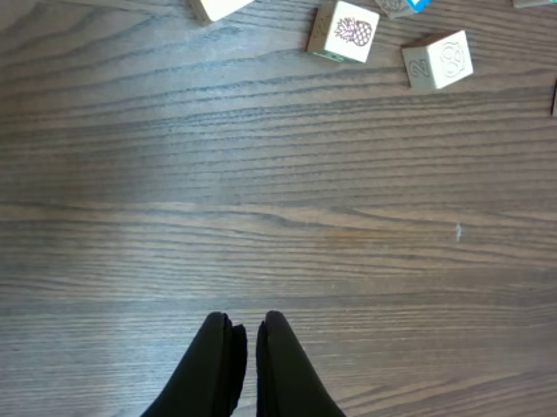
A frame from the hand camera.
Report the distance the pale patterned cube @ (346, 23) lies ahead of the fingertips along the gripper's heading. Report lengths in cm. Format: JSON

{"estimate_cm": 20.7}

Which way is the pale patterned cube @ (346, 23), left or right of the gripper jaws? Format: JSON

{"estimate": "right"}

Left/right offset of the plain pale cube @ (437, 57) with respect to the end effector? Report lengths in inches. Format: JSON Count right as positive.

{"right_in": 5.3}

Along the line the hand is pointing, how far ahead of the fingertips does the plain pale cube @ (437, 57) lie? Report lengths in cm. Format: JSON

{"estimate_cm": 21.8}

